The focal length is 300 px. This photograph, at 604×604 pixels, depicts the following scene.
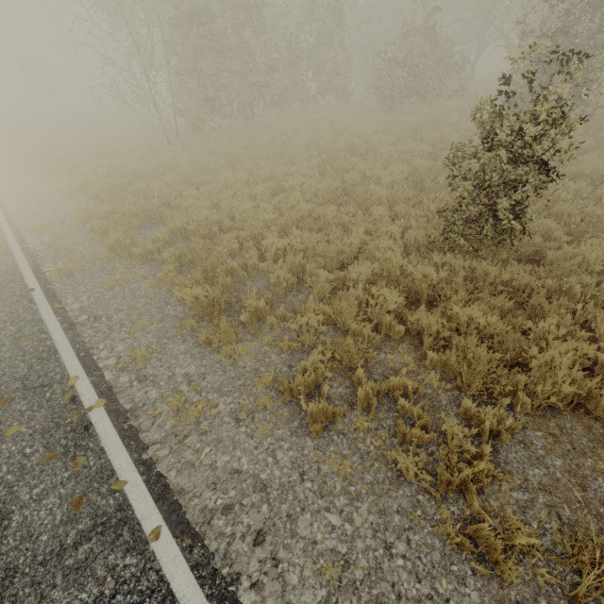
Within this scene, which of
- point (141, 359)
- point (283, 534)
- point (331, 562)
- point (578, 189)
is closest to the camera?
point (331, 562)

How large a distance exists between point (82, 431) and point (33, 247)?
664cm

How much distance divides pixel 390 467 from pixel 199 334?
3.18m

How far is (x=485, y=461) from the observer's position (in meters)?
2.76

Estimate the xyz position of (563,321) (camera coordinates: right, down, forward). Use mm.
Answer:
(3797, 281, 4379)

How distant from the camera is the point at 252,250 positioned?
6504mm

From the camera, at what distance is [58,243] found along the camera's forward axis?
7957mm

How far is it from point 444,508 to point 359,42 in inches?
1131

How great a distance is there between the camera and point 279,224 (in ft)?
24.2

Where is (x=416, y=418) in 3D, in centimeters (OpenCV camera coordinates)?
(128, 130, 336)

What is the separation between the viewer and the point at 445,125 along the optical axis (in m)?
12.5

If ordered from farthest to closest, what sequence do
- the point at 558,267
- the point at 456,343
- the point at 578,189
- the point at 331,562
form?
the point at 578,189 > the point at 558,267 > the point at 456,343 > the point at 331,562

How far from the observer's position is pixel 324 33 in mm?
16500

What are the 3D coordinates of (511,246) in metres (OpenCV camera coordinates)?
(3.74, -0.99, 5.40)

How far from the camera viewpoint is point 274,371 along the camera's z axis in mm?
4258

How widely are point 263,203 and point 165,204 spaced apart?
3675 millimetres

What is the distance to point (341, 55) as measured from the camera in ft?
54.7

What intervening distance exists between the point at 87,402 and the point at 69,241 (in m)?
6.02

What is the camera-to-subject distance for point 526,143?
14.3 feet

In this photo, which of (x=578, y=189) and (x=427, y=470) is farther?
(x=578, y=189)

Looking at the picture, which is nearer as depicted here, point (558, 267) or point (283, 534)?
point (283, 534)

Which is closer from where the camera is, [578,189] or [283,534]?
[283,534]
